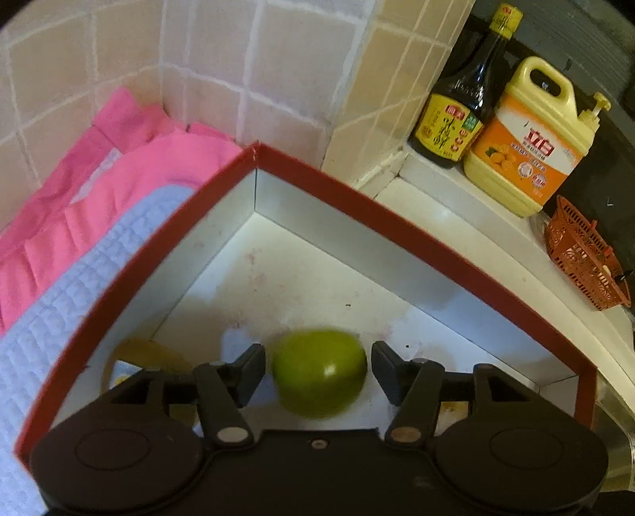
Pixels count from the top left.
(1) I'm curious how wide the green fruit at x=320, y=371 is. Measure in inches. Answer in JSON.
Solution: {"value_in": 1.8}
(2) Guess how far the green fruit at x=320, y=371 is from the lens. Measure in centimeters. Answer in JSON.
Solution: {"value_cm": 12.3}
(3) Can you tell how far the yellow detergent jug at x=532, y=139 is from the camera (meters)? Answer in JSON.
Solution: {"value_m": 0.283}
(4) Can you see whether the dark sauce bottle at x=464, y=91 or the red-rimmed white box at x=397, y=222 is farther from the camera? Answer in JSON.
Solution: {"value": "dark sauce bottle"}
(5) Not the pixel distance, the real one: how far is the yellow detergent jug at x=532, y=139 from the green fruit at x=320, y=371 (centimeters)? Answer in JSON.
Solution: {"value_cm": 39.1}
